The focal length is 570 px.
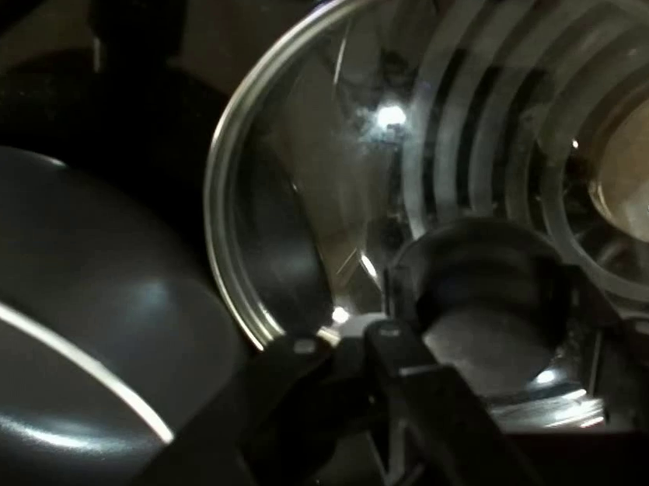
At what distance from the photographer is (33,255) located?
0.558 ft

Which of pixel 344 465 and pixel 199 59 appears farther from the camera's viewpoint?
pixel 344 465

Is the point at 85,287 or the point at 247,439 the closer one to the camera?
the point at 247,439

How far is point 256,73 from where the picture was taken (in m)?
0.187

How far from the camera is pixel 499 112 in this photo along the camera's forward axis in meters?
0.180

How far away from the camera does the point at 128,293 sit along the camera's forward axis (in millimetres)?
184

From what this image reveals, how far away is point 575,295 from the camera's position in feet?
0.479

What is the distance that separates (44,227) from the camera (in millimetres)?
181

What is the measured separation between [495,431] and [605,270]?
14.3 centimetres

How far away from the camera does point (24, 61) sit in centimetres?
20.5

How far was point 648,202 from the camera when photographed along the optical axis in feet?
0.603

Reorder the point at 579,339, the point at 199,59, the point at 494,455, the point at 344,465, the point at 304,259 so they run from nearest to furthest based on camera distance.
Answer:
the point at 494,455 → the point at 579,339 → the point at 199,59 → the point at 304,259 → the point at 344,465

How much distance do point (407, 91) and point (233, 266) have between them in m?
0.095

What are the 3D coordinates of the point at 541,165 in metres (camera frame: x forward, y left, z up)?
(0.186, -0.073, 0.026)

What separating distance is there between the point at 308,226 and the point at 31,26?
112 mm

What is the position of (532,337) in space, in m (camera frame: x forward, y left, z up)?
(0.149, -0.056, -0.025)

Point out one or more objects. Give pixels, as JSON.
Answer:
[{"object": "glass lid", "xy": [475, 139]}]

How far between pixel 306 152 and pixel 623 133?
0.350ft
